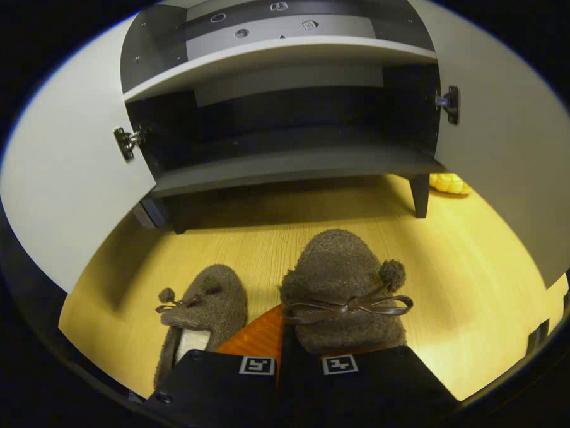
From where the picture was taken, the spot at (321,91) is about 15.9in away.
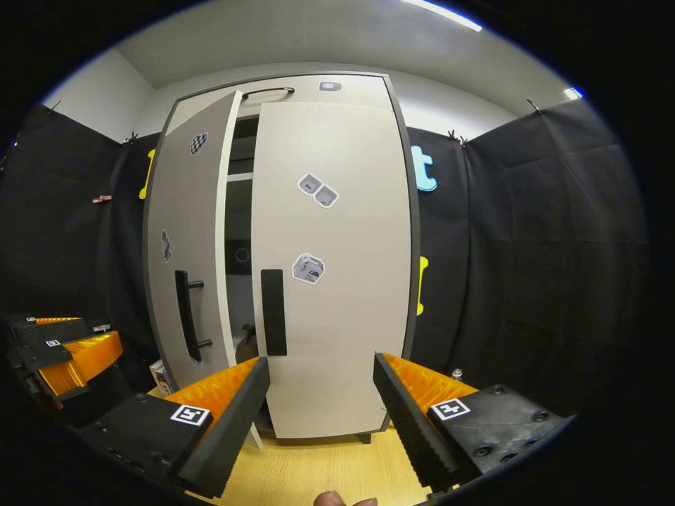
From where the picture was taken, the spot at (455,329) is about 43.5in away.
